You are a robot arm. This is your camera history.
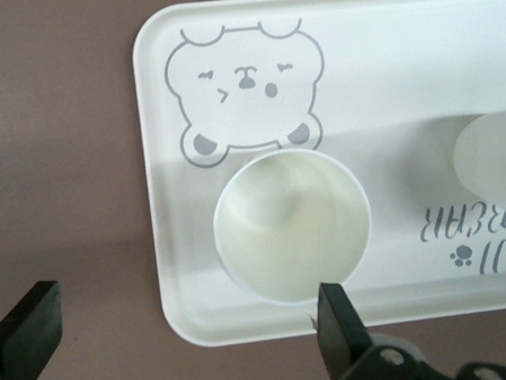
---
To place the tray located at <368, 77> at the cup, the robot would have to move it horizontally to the left in the image.
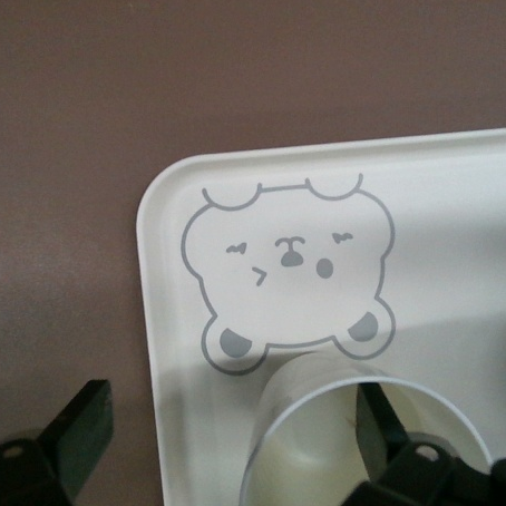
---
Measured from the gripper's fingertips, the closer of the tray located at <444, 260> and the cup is the cup.
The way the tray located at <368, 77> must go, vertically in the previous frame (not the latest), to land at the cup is down.
